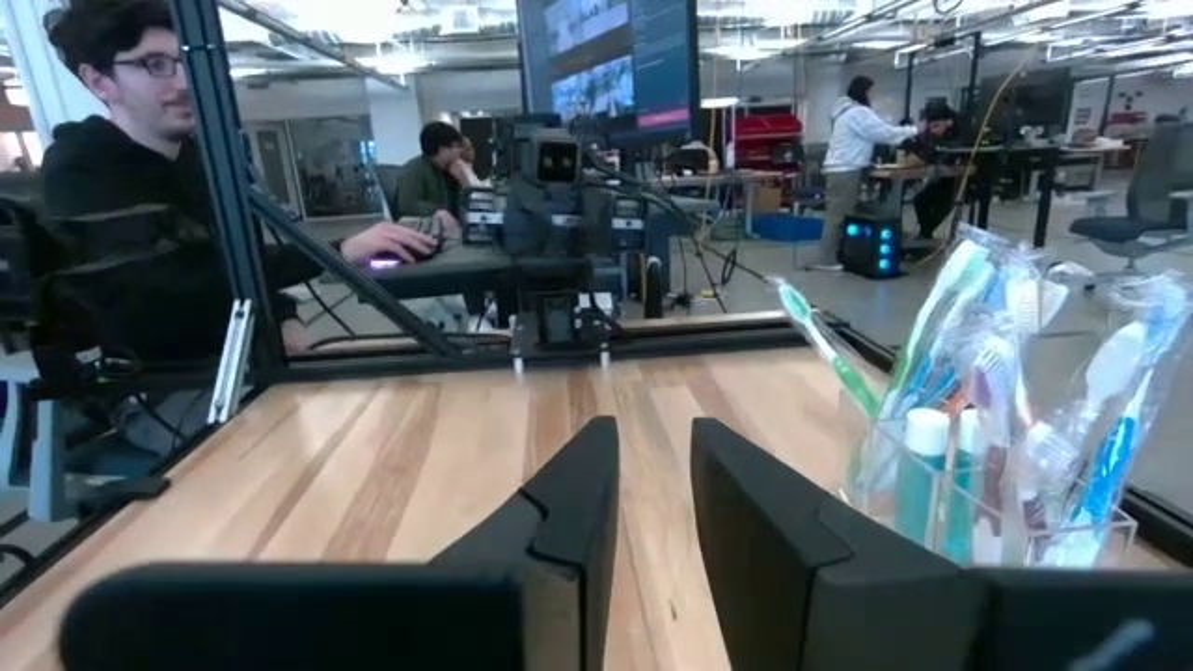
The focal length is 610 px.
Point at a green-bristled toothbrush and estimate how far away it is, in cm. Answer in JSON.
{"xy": [796, 308], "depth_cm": 45.1}
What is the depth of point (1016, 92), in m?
4.223
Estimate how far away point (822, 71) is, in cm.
491.3
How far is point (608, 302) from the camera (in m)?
0.788
